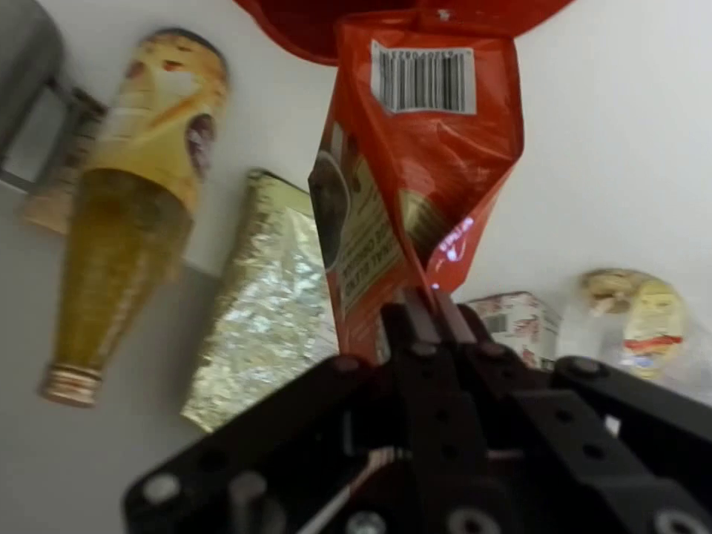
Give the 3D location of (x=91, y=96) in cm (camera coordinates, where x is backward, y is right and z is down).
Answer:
(-45.4, -22.7, -14.7)

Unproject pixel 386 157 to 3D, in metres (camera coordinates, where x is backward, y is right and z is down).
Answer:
(-0.176, 0.009, -0.035)

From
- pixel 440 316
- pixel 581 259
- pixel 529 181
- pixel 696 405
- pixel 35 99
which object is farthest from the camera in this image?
pixel 581 259

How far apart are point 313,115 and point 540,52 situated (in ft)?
0.582

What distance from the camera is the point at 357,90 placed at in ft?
0.596

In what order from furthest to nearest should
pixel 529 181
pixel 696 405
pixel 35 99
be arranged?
pixel 529 181, pixel 35 99, pixel 696 405

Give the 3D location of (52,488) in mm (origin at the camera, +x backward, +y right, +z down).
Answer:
(-422, -244, 178)

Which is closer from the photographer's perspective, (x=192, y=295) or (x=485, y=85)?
(x=485, y=85)

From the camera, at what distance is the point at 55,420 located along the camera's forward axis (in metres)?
0.426

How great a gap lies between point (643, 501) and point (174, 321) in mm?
478

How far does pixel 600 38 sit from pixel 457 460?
364 mm

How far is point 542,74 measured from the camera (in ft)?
1.305

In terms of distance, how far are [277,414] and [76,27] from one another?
0.410m

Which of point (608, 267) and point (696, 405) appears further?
point (608, 267)

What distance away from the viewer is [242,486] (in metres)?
0.086

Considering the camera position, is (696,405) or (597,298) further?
(597,298)

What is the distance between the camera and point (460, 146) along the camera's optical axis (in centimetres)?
18.1

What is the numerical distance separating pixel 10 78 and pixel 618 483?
1.447 feet

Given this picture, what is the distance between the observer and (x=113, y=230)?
319 millimetres

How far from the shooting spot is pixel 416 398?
0.104 meters

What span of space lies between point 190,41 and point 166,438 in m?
0.336

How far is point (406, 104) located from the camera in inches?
7.18

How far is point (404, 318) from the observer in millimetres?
152
